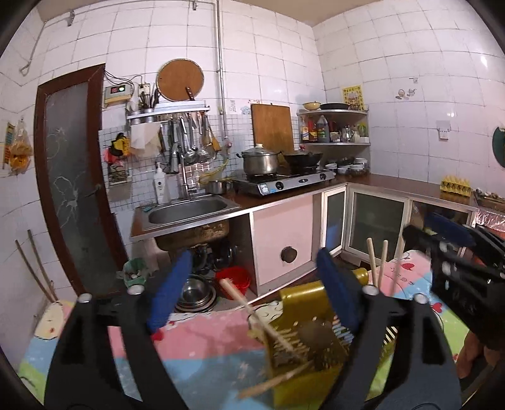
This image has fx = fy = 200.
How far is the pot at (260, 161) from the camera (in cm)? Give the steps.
Physical size ~ 22.6 cm
Edge pixels: (243, 160), (277, 158)
Size in pixels = sqrt((277 - 243)**2 + (160 - 158)**2) = 34 px
Depth = focal length * physical size / size in pixels = 200 * 22.6 / 34 = 132.9 cm
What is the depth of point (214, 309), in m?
1.035
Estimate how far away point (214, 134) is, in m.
1.402
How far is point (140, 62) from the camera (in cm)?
99.3
